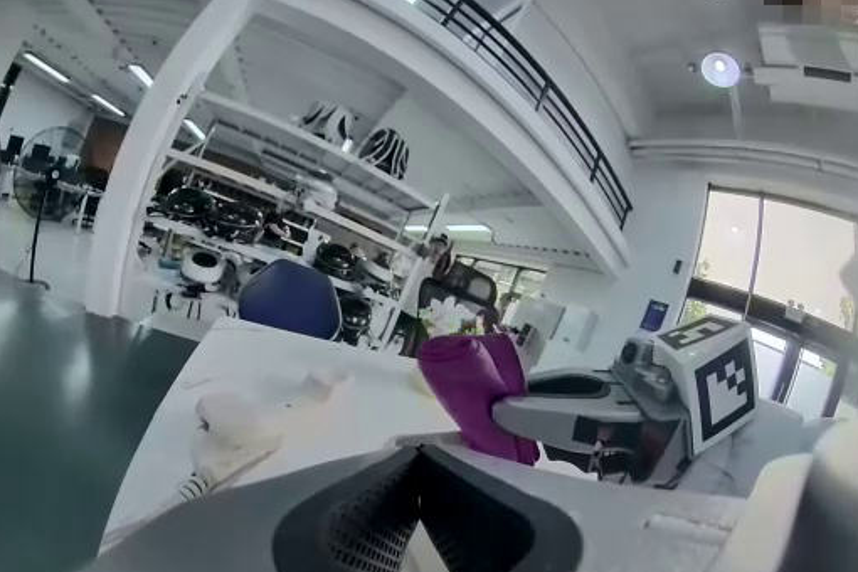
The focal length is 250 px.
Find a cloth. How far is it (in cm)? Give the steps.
Pixel: (473, 391)
Opposite edges: (445, 408), (525, 392)
Apparent size = sqrt((525 - 445)**2 + (408 - 392)**2) = 82 px
Actual size ~ 6.3 cm
Depth = focal length * actual size / apparent size = 250 * 6.3 / 82 = 19.2 cm
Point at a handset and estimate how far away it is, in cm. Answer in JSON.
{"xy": [246, 421], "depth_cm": 18.3}
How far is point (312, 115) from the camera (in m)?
1.43
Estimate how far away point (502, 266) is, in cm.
510.1
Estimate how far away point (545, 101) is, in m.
2.11
